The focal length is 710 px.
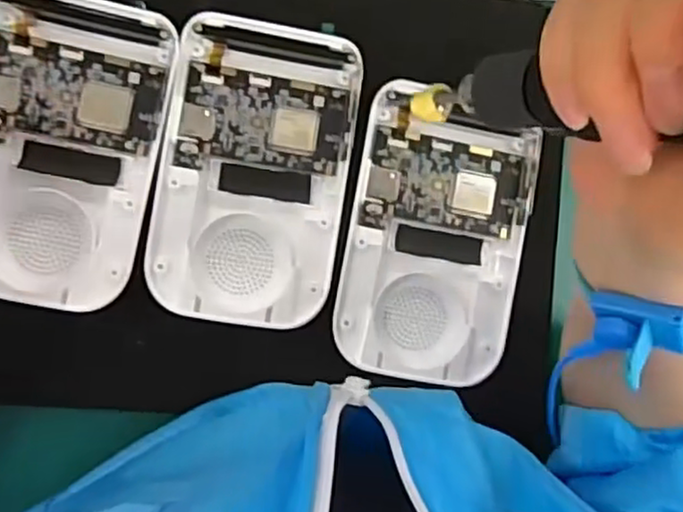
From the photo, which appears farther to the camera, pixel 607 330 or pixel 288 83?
pixel 288 83

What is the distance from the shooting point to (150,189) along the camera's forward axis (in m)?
0.365

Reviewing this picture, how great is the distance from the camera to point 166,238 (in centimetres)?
36.7

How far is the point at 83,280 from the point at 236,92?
0.126 metres

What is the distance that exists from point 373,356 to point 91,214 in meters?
0.165

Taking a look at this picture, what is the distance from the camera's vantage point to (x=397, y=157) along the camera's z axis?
1.278 ft

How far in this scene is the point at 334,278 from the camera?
377mm

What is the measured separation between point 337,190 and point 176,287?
0.099 m

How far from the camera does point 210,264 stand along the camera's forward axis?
1.246 ft

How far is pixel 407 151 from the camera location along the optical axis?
39.1 centimetres

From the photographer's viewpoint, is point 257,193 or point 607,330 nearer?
point 607,330

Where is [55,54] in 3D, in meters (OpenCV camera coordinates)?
(-0.147, -0.104, 0.364)

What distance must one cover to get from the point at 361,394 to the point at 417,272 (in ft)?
0.413

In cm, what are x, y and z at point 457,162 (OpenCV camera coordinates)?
(6.4, -5.2, 39.4)

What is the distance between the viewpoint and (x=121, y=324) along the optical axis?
1.301ft

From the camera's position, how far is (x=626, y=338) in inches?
10.05

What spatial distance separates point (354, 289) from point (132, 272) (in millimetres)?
116

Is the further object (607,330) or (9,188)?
(9,188)

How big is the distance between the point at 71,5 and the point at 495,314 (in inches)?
10.78

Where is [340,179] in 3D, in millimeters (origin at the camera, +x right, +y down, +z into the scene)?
(-1, -41, 380)

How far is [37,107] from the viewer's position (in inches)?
14.27
